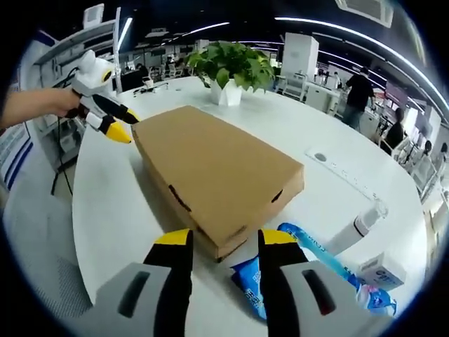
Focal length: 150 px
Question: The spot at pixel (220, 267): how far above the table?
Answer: 0.0 cm

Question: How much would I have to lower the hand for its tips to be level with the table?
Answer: 8.1 cm

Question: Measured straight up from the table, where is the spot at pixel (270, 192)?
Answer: 9.4 cm

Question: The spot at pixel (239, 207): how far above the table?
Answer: 9.4 cm

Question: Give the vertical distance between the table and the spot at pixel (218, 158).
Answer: 9.6 cm

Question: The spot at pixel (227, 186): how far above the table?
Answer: 9.5 cm

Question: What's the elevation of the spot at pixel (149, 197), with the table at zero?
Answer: 0.0 cm

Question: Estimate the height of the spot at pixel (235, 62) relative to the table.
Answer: 20.2 cm

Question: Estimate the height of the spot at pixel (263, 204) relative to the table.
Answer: 9.2 cm

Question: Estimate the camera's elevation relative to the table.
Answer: 20.5 cm

